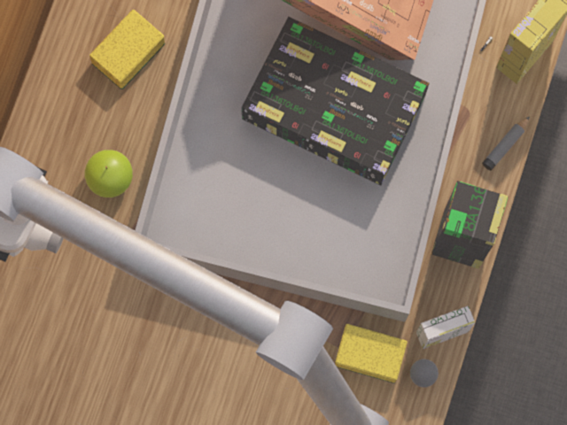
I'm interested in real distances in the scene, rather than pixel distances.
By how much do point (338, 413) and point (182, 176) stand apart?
0.55m

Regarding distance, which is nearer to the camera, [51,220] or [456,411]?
[51,220]

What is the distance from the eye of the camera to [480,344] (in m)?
3.29

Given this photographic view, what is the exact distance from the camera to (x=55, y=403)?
2601 mm

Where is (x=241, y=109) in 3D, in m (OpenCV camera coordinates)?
(-0.060, -0.148, 2.634)

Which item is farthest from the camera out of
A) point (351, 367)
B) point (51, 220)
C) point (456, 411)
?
point (456, 411)

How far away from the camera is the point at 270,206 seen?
2661 mm

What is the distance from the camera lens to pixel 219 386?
260.8 centimetres

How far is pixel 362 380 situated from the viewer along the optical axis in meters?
2.61

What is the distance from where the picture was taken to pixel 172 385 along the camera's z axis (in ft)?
8.56

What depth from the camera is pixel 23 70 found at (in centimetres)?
280.3

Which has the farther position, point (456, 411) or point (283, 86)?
point (456, 411)

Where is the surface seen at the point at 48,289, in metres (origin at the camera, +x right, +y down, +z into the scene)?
(-0.337, 0.111, 2.635)

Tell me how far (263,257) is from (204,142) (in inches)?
7.49

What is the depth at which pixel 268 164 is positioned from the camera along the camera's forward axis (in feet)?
8.78

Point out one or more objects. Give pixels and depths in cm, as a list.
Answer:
- sponge [370,353]: 258.2 cm
- ball [423,373]: 257.5 cm

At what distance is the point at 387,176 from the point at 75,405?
1.823 ft

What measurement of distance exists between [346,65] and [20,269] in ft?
1.81
